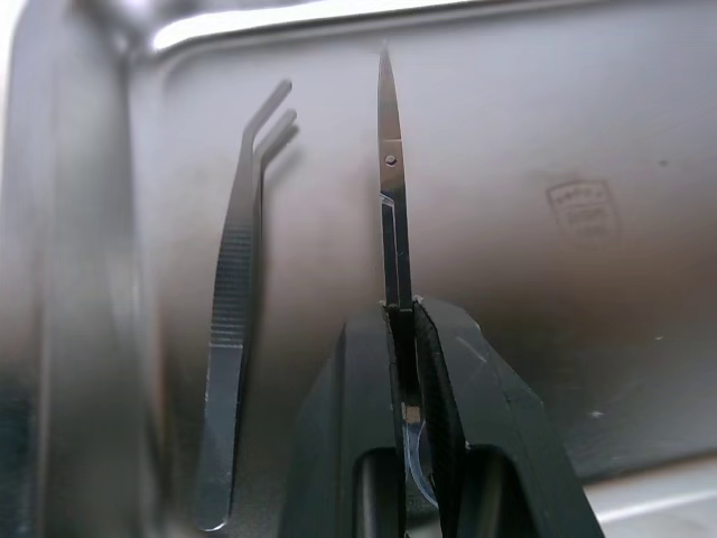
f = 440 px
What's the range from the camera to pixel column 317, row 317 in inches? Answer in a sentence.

The distance between the lens and pixel column 317, row 317 is 4.9 in.

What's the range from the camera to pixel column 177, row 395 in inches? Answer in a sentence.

The distance between the lens and pixel column 177, row 395 is 4.5 in.

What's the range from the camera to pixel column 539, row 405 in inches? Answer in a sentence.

The distance between the lens and pixel column 539, row 405 is 2.6 in.

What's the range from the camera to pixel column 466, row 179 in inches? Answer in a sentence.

The distance between the lens and pixel column 466, row 179 is 5.7 in.

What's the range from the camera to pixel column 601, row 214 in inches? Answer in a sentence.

The distance between the lens and pixel column 601, row 214 is 5.5 in.

